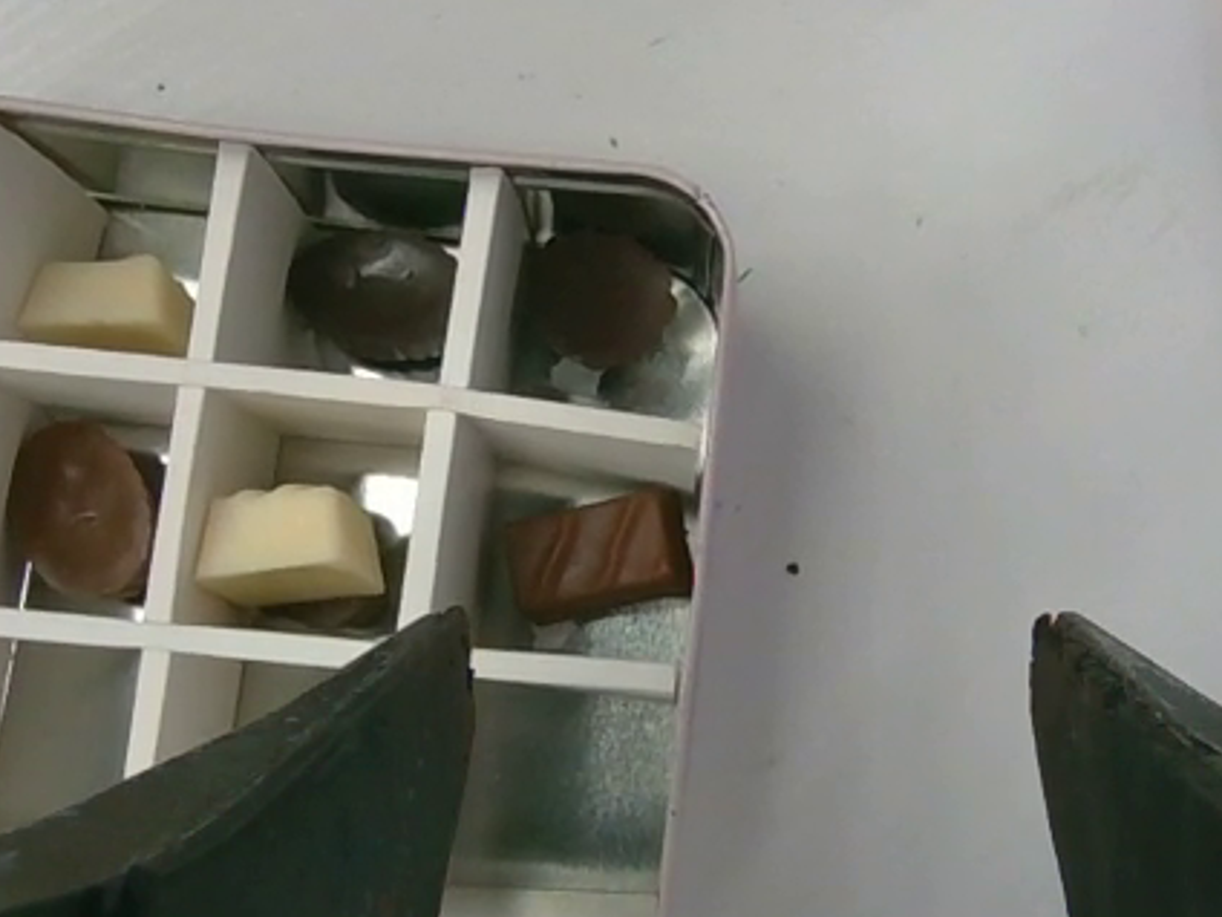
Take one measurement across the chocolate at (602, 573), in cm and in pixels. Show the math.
Actual size ≈ 2.1 cm
Endpoints: (587, 507), (611, 611)
Size in pixels = √((611 − 587)² + (611 − 507)²) = 107 px
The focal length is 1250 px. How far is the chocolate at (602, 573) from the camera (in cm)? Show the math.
Depth = focal length × actual size ÷ size in pixels = 1250 × 2.1 ÷ 107 = 24.5 cm
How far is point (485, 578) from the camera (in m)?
0.25
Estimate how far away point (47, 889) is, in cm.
6.8
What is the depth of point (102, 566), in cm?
23.4
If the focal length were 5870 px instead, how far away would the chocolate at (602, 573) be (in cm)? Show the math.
Depth = focal length × actual size ÷ size in pixels = 5870 × 2.1 ÷ 107 = 115.2 cm
